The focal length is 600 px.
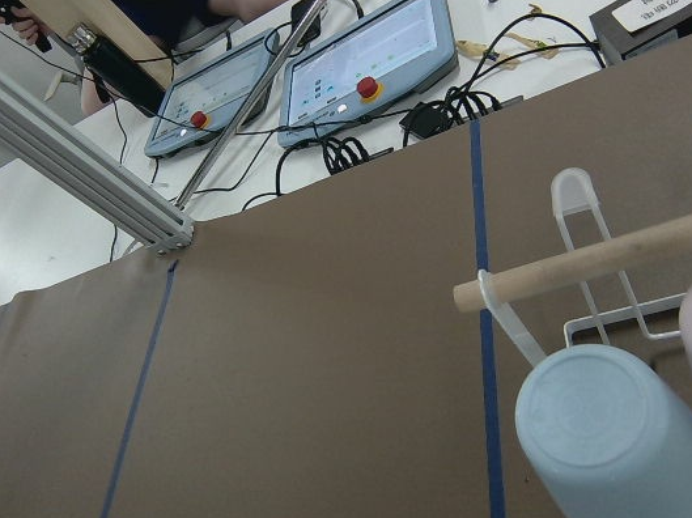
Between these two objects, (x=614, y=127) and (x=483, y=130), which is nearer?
(x=614, y=127)

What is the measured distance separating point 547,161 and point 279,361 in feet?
0.982

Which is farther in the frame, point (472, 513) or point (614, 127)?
point (614, 127)

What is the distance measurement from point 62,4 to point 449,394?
1167mm

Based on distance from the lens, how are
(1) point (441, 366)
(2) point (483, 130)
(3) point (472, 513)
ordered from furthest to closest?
(2) point (483, 130) → (1) point (441, 366) → (3) point (472, 513)

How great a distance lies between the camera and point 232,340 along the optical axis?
0.620 meters

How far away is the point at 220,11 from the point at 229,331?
3.637ft

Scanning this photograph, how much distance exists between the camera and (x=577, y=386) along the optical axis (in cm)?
23.2

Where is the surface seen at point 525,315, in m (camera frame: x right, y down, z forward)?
(0.133, 0.042, 0.447)

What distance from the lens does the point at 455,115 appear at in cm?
68.1

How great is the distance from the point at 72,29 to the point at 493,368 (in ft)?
3.845

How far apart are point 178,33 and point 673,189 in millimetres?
1456

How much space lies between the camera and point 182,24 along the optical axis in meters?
1.582

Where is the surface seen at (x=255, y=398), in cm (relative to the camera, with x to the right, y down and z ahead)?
(-8.2, 12.7, 55.8)

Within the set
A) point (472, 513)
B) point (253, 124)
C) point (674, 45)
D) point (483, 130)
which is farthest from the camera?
point (253, 124)

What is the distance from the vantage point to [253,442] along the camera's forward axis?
53.3 centimetres

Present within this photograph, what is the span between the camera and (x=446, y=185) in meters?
0.562

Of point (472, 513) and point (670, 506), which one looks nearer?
point (670, 506)

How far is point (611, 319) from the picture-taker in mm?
402

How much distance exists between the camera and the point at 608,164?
0.473m

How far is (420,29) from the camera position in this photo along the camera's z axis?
0.860m

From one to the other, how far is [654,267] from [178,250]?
54.9cm

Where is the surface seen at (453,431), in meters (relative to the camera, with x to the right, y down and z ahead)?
(0.076, 0.122, 0.433)
